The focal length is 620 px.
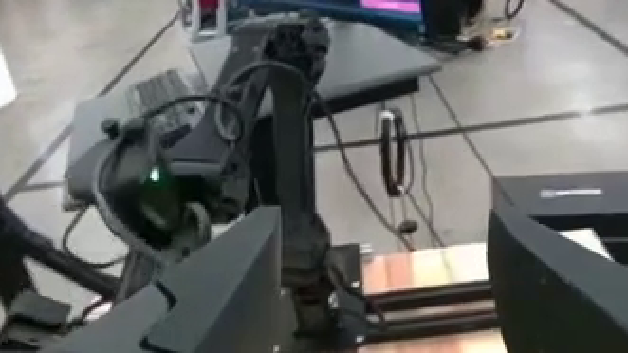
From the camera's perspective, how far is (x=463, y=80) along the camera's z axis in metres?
3.674

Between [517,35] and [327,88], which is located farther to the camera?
[517,35]

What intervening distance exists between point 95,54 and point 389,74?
14.236ft

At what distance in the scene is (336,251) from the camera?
937mm

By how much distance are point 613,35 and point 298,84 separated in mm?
3908

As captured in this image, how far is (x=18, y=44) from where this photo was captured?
5.313 meters

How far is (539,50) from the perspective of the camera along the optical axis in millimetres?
3899

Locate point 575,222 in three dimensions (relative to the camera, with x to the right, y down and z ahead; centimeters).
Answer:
(87.2, 15.3, 204.2)

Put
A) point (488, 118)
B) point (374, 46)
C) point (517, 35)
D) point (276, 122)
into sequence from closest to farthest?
1. point (276, 122)
2. point (374, 46)
3. point (488, 118)
4. point (517, 35)

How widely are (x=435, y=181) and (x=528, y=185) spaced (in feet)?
1.829

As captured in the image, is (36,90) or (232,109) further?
(36,90)

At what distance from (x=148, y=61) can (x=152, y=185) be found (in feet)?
14.314

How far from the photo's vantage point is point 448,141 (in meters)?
3.063

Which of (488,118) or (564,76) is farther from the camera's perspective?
(564,76)

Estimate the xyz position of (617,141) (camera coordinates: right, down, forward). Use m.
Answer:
(1.412, -0.164, 2.814)

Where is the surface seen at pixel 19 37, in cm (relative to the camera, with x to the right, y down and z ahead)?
(-258.1, -122.9, 535.5)

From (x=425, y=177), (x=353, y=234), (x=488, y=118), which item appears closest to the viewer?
(x=353, y=234)

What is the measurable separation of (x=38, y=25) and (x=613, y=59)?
4.673m

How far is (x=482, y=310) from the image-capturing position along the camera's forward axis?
800 millimetres

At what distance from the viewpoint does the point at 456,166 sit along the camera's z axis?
283.1cm

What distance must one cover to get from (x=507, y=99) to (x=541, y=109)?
23.0cm

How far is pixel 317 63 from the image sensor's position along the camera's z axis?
2.226 ft

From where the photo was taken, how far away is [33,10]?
550.6 centimetres
